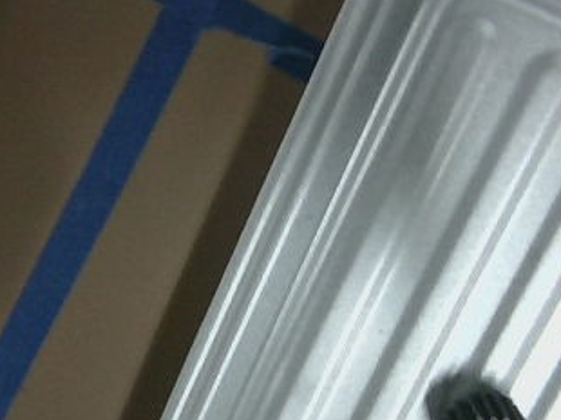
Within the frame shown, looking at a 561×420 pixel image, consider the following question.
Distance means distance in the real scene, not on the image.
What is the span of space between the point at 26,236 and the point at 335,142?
0.075 m

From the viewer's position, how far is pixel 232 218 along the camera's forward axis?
19.5 cm

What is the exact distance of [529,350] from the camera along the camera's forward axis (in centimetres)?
20.0

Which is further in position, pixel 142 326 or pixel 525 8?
pixel 142 326

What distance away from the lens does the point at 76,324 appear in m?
0.202

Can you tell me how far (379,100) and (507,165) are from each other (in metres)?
0.033

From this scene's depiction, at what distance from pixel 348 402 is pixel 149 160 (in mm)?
76

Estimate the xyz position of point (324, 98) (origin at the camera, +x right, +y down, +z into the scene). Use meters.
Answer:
(0.010, -0.024, 0.181)

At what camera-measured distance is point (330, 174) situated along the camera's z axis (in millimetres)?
190

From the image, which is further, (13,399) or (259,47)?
(13,399)

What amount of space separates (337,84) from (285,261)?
43 mm

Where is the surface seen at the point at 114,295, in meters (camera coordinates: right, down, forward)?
(-0.039, 0.020, 0.200)

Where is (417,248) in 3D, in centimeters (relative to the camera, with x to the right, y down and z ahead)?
(3.2, 0.9, 19.4)

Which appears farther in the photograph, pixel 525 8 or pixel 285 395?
pixel 285 395

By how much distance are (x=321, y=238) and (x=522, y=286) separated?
49mm

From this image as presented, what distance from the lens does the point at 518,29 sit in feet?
0.594

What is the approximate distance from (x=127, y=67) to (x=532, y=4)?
0.294 feet

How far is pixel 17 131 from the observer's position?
0.628 ft

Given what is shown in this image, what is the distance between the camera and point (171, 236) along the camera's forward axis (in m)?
0.196

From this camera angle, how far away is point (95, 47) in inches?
7.34

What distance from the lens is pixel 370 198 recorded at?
19.1 cm
